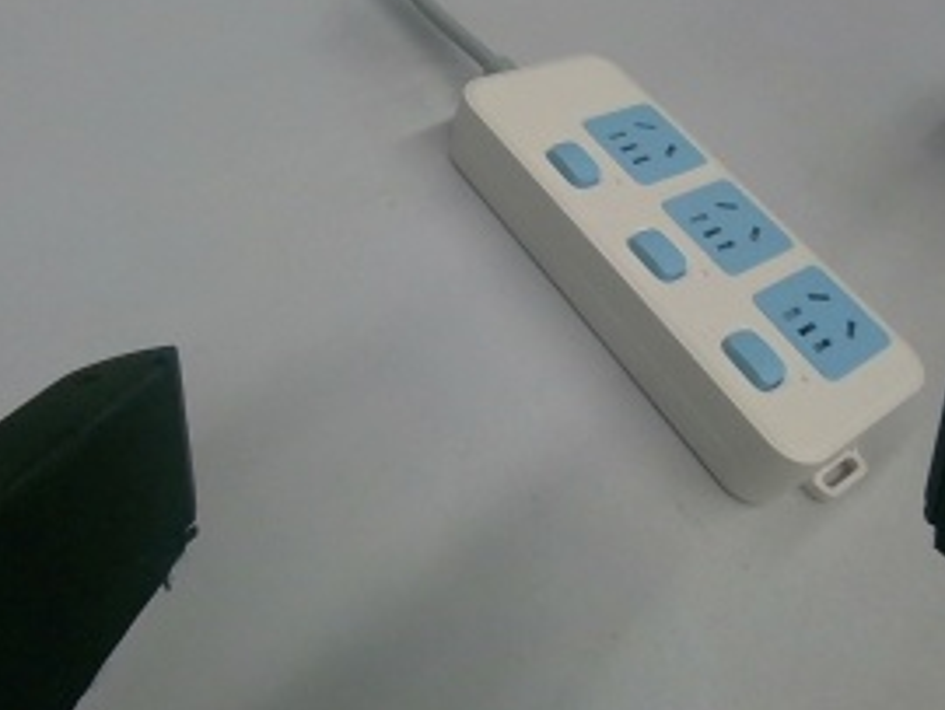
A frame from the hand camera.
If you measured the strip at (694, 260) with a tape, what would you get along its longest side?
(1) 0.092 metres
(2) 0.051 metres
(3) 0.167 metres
(3) 0.167 metres
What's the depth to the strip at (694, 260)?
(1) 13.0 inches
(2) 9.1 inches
(2) 9.1 inches
